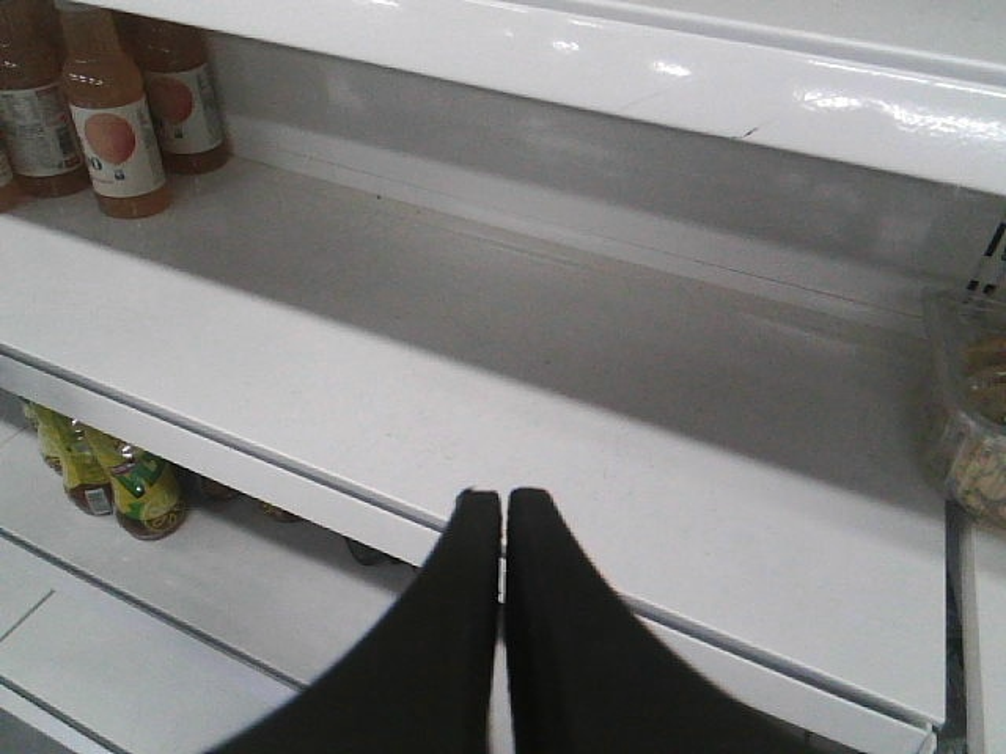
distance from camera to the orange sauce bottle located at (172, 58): 71.1 centimeters
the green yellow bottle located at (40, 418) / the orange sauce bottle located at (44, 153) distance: 26.1 centimeters
